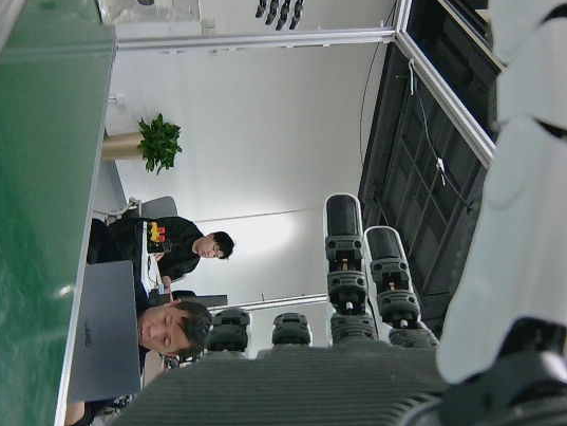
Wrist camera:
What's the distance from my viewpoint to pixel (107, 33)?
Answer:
That's 87.5 cm.
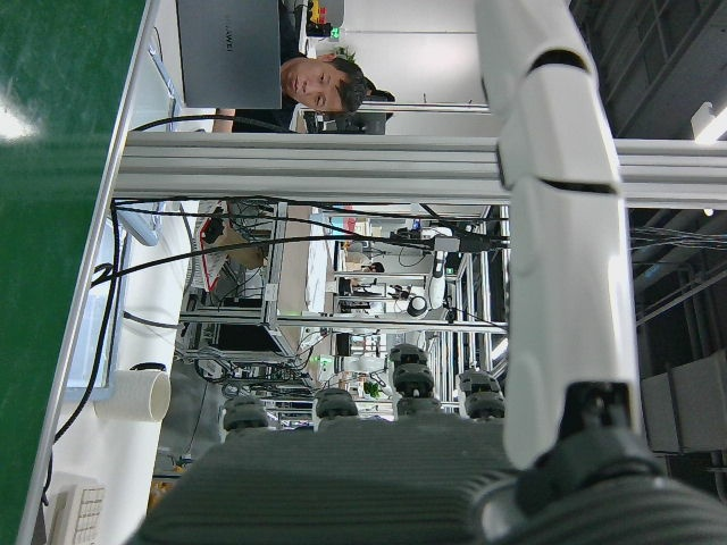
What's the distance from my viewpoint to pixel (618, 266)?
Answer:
That's 8.0 cm.
